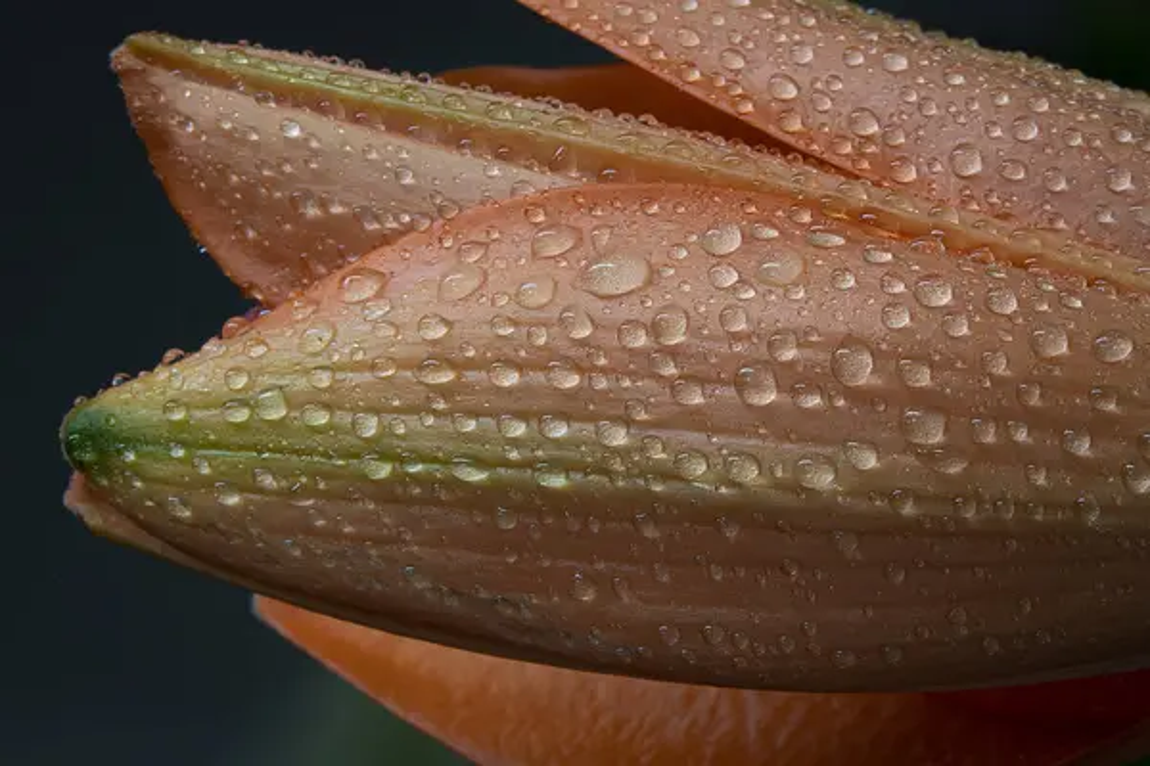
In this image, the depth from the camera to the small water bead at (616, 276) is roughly 7 centimeters.
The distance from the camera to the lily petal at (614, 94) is 9 centimeters.
